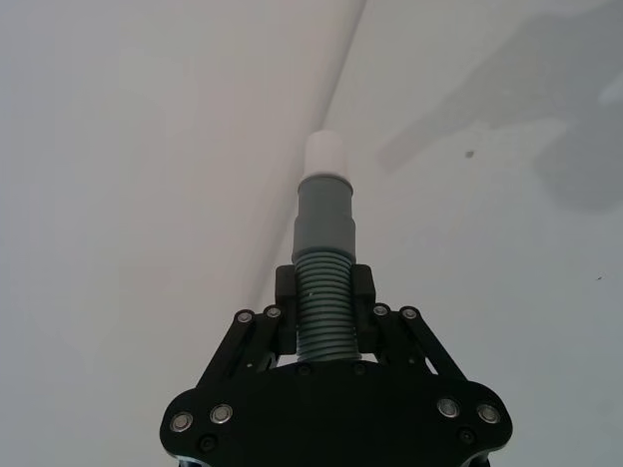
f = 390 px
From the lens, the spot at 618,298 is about 19 centimeters away.
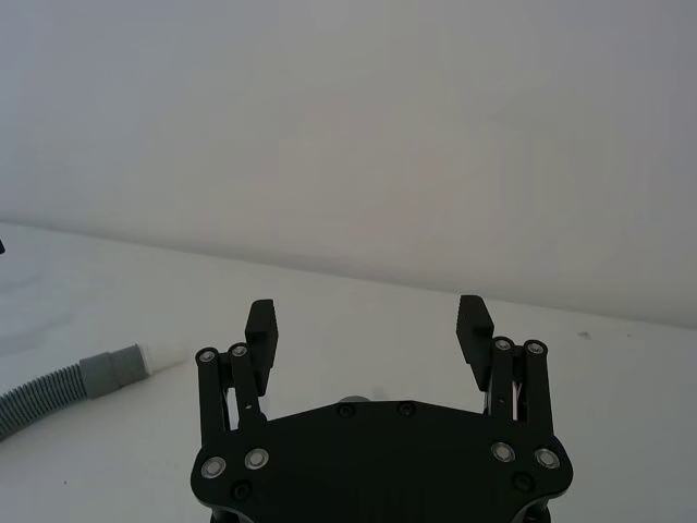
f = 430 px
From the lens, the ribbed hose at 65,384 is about 28 centimeters away.
